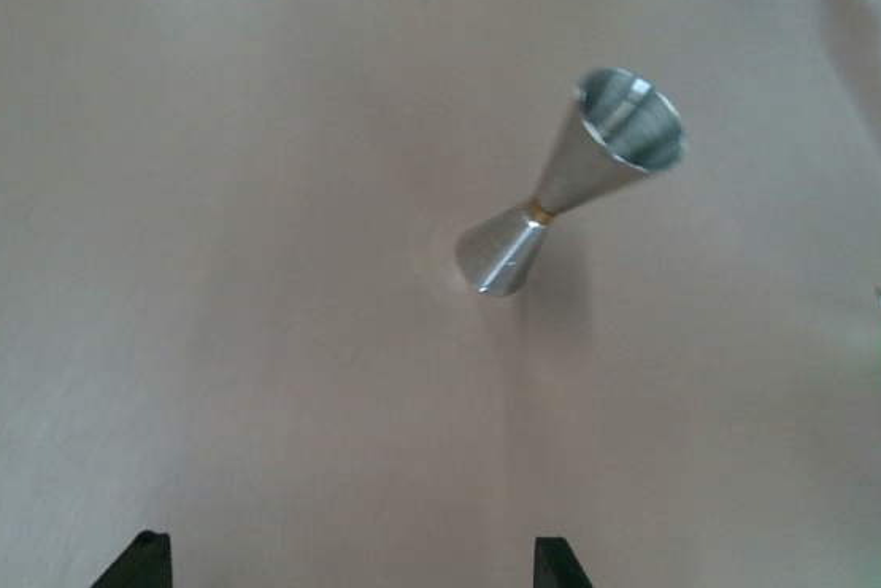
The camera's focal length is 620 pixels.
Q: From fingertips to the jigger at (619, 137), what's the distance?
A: 17.9 centimeters.
